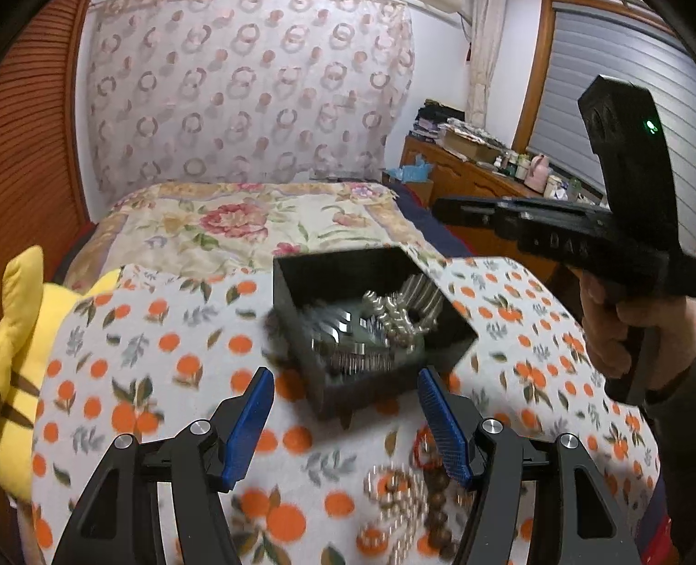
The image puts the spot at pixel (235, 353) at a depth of 0.2 m.
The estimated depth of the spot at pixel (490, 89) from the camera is 1.6 m.
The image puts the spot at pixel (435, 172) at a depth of 1.8 m.
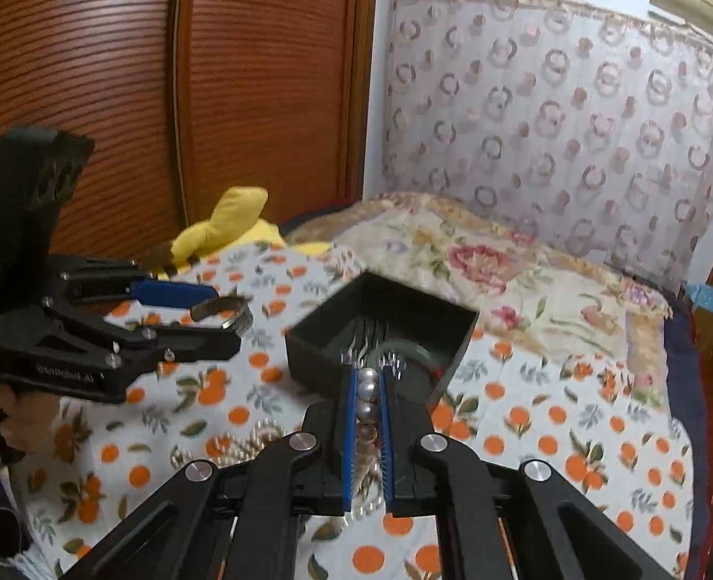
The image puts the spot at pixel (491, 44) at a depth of 1.5 m.
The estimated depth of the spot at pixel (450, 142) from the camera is 1.9 m.
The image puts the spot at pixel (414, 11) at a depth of 1.6 m.
